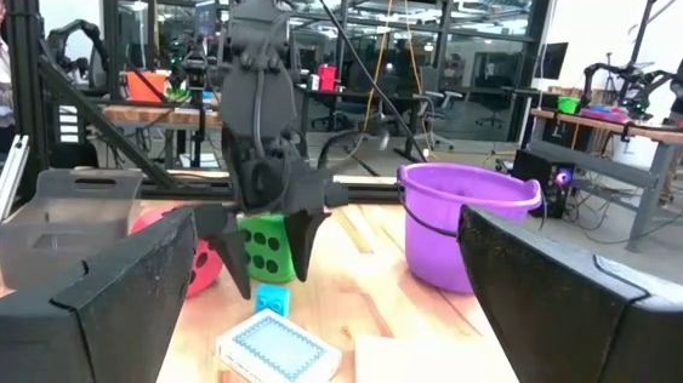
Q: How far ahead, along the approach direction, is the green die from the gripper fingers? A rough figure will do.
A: 31 centimetres
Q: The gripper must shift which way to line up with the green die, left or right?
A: left
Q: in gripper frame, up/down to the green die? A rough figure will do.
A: 23 centimetres down
